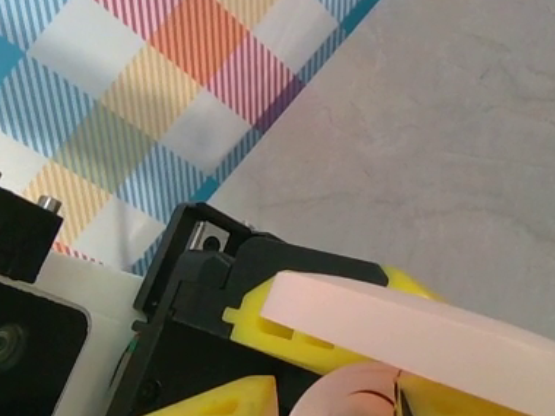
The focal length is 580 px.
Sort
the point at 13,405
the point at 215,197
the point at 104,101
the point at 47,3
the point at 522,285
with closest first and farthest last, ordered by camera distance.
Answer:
the point at 13,405 → the point at 522,285 → the point at 47,3 → the point at 104,101 → the point at 215,197

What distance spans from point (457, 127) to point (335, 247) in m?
0.155

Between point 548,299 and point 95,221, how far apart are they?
545 mm

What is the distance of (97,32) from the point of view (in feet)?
2.059

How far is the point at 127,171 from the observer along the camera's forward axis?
2.352 ft

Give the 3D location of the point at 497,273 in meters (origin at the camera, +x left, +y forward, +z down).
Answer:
(-0.159, 0.404, 0.048)

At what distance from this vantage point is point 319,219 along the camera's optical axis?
22.08 inches

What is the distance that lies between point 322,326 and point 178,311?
0.239 ft

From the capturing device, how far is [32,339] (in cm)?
11.7

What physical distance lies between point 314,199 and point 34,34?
1.098 feet

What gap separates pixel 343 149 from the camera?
58.7 cm

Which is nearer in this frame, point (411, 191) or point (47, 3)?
point (411, 191)

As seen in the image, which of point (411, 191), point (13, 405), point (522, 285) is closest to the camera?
point (13, 405)

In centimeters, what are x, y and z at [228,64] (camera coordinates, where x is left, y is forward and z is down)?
(5.9, 70.2, -17.5)

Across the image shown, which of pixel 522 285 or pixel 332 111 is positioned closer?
pixel 522 285

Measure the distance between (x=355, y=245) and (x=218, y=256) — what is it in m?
0.375

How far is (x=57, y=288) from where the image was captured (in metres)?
0.147

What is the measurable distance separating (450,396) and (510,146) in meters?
0.410

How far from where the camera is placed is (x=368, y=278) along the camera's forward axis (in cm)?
12.5

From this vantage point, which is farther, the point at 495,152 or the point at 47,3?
the point at 47,3

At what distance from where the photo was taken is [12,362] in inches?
4.49

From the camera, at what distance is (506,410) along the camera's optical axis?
2.90 inches

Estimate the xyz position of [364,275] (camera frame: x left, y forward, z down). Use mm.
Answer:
(-19, 126, 15)
